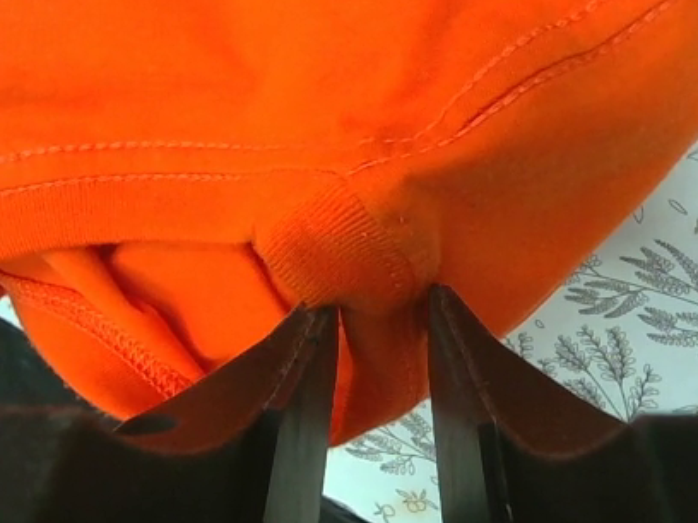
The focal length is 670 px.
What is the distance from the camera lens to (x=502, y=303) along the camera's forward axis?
176 millimetres

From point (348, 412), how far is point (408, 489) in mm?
156

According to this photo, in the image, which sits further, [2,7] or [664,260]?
[664,260]

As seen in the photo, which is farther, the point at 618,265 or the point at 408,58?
the point at 618,265

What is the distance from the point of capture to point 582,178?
15.5cm

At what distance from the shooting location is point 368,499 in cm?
31.3

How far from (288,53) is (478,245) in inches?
2.46

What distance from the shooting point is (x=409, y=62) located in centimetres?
14.1

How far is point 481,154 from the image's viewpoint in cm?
13.8

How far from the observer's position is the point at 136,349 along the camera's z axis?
189mm

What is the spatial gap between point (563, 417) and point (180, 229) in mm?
116

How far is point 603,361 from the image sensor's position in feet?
0.82

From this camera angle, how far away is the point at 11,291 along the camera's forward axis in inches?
8.10

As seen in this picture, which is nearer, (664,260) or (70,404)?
(664,260)

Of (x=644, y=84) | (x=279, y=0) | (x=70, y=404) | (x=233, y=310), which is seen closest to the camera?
(x=644, y=84)

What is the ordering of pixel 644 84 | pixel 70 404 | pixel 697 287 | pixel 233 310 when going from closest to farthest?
pixel 644 84, pixel 233 310, pixel 697 287, pixel 70 404

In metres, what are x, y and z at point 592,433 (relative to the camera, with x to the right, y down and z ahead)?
(0.025, 0.018, 0.070)

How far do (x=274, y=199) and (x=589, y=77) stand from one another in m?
0.07

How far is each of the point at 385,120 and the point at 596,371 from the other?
0.16m

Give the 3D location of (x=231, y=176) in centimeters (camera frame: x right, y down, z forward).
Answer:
(-2.8, -2.0, 16.1)

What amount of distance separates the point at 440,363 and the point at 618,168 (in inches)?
2.92

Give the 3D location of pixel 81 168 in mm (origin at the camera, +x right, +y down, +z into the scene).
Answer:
(-66, -23, 168)

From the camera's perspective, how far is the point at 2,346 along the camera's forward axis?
1.335 feet
